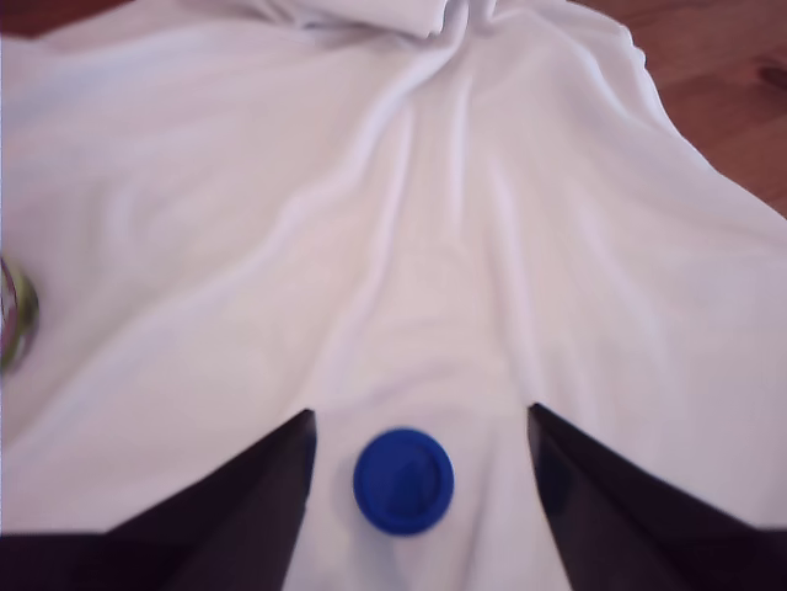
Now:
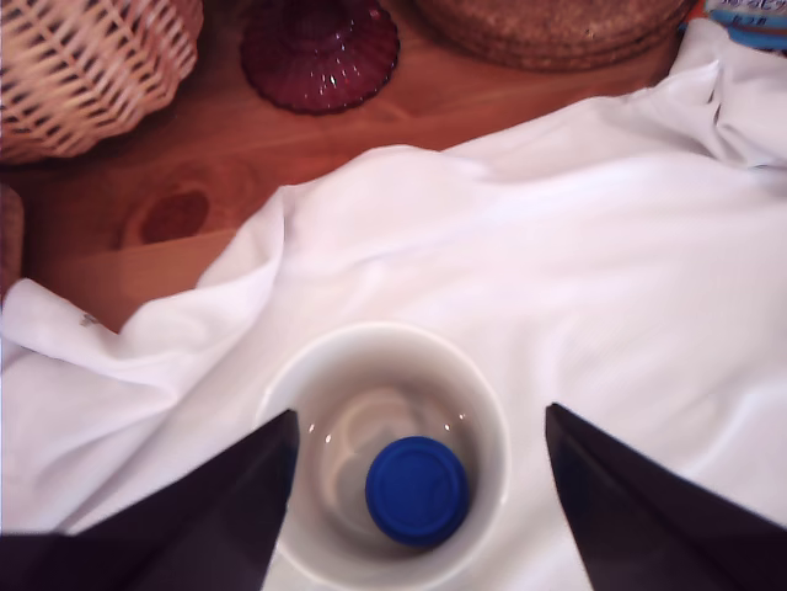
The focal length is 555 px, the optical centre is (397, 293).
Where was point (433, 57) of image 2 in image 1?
out of view
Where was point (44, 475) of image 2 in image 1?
out of view
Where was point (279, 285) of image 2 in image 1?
out of view
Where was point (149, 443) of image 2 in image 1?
out of view
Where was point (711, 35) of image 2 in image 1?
out of view
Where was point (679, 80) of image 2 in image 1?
out of view
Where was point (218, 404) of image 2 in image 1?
out of view
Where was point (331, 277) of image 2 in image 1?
out of view
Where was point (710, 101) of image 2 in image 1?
out of view
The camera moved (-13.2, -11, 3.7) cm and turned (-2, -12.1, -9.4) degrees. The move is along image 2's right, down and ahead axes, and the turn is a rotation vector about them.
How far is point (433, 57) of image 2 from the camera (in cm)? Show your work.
Same point in image 1: out of view, so can't triangulate
Depth ≈ 34.4 cm
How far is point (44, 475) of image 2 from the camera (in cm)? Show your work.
Same point in image 1: out of view, so can't triangulate
Depth ≈ 24.8 cm
